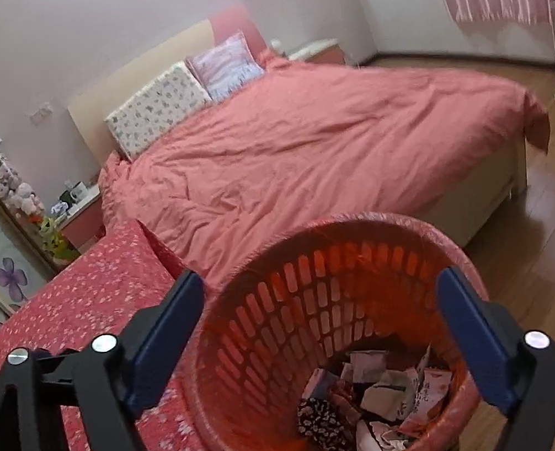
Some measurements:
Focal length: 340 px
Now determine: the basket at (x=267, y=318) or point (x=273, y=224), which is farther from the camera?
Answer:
Point (x=273, y=224) is more distant.
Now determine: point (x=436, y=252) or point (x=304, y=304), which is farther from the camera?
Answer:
Point (x=304, y=304) is more distant.
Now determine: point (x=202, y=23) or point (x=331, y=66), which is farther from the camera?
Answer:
Point (x=202, y=23) is more distant.
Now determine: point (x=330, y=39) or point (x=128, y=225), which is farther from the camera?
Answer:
Point (x=330, y=39) is more distant.
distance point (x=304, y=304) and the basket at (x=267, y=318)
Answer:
The distance is about 50 millimeters.
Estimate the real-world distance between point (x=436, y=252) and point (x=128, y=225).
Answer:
Looks like 498 millimeters.
